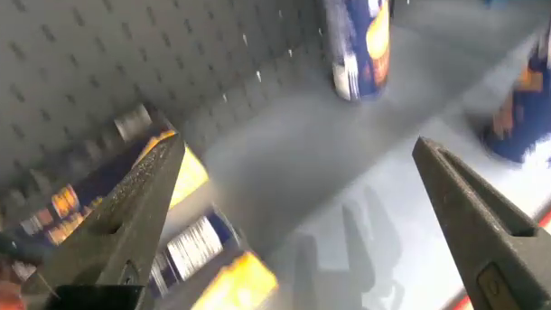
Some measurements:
The camera sees the point at (347, 122) at a depth of 34.0 cm.
The camera sees the point at (130, 265) at a depth of 7.8 cm.
The image puts the point at (415, 74) at a depth of 34.4 cm.
The real-world distance between the point at (415, 74) and the point at (200, 142) is approximately 26.8 cm.
The segment joining the point at (347, 122) and the point at (130, 265) has a length of 29.7 cm.
